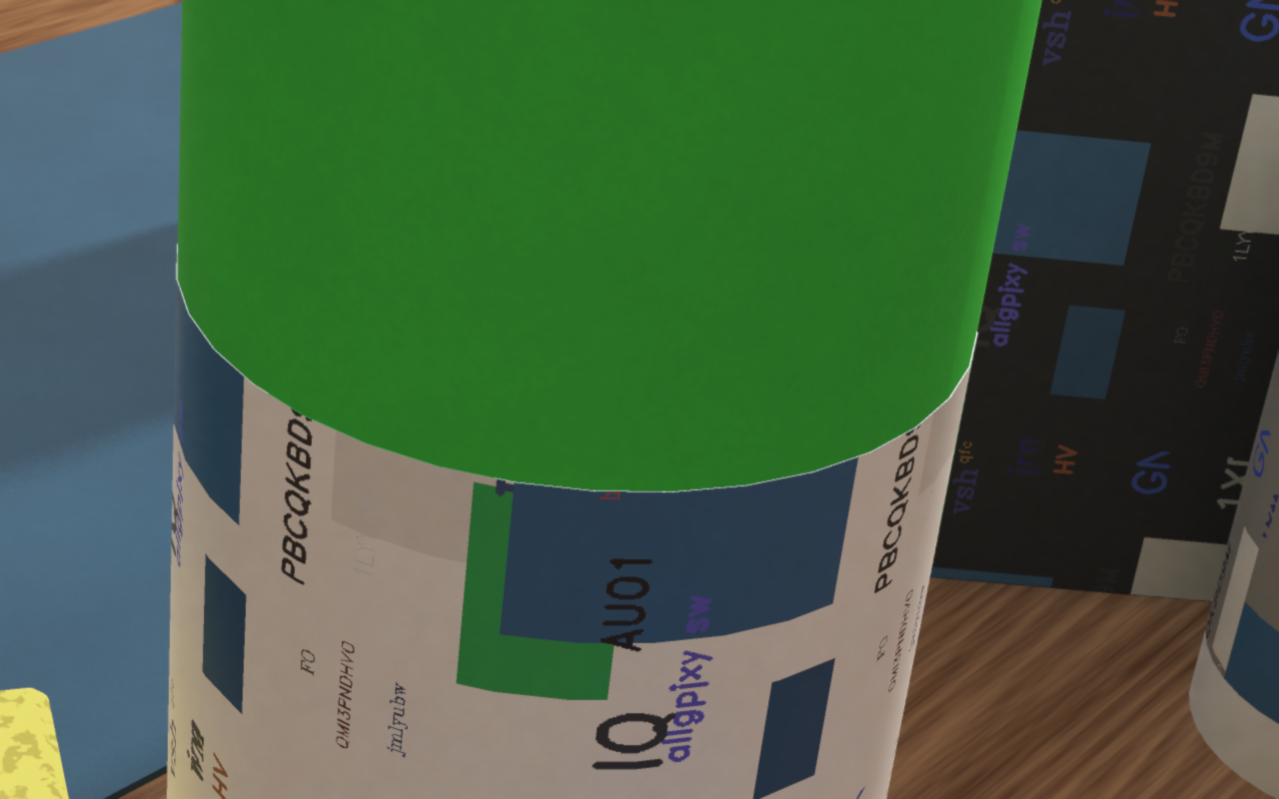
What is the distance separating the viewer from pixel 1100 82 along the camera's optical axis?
0.47m

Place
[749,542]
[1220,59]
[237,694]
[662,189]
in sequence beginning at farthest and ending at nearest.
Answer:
[1220,59] → [237,694] → [749,542] → [662,189]

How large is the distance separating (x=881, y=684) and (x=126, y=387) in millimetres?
294

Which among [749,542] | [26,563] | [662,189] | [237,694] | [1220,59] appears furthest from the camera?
[26,563]

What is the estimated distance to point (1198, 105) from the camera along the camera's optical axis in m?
0.47

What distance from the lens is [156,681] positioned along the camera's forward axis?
0.47 meters

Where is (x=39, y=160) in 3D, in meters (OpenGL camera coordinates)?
(-0.144, 0.057, -0.637)

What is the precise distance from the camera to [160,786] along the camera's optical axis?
0.45m

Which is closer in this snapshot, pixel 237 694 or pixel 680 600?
pixel 680 600

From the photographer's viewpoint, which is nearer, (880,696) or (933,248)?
(933,248)

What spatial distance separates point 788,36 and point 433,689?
0.08 metres

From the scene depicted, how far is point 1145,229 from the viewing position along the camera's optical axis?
48.4 cm

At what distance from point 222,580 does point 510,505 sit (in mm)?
42

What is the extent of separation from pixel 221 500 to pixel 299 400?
2.2 cm

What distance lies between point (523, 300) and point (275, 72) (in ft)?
0.10

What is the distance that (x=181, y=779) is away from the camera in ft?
1.01

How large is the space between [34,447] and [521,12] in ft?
1.05

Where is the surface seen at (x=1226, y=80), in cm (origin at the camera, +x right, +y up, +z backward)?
(10.3, 5.6, -46.9)

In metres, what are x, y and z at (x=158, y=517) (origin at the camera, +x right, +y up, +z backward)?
(-0.093, -0.023, -0.514)

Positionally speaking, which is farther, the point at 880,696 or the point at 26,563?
the point at 26,563

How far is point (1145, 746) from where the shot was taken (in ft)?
1.60

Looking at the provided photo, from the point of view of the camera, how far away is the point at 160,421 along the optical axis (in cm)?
54.4

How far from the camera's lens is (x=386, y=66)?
23.9 cm
